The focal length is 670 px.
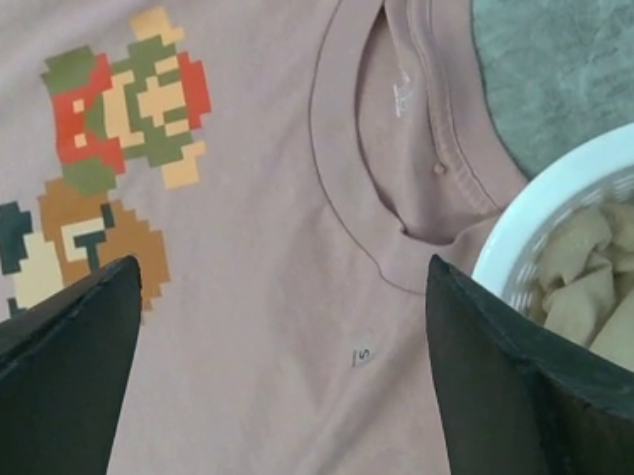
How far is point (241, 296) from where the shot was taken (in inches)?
13.35

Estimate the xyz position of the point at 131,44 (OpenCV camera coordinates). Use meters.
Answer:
(-0.101, -0.105, 0.353)

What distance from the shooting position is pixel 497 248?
21.8 cm

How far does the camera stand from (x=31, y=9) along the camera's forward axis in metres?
0.373

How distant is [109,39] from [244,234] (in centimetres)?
13.4

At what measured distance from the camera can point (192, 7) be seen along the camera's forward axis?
340 mm

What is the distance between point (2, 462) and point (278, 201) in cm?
25.2

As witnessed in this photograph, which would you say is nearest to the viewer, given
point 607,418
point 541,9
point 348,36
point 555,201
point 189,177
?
point 607,418

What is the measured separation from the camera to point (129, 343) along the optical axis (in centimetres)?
14.2

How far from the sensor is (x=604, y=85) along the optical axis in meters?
0.280

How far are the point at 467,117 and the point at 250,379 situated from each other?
0.544 ft

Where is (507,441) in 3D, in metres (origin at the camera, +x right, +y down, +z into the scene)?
(0.025, 0.026, 0.088)

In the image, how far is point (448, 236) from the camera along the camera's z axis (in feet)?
1.000

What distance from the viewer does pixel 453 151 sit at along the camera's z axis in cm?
30.2

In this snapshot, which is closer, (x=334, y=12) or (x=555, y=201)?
(x=555, y=201)

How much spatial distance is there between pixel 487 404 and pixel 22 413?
6.5 cm

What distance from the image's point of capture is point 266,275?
0.334 meters

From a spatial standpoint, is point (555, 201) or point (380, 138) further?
point (380, 138)

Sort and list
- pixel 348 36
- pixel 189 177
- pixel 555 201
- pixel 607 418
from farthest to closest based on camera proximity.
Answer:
1. pixel 189 177
2. pixel 348 36
3. pixel 555 201
4. pixel 607 418

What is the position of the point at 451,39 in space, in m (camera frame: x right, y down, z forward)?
(0.061, -0.090, 0.299)

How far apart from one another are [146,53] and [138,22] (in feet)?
0.058

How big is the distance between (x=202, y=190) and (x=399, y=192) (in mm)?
103

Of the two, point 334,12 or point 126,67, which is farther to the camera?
point 126,67
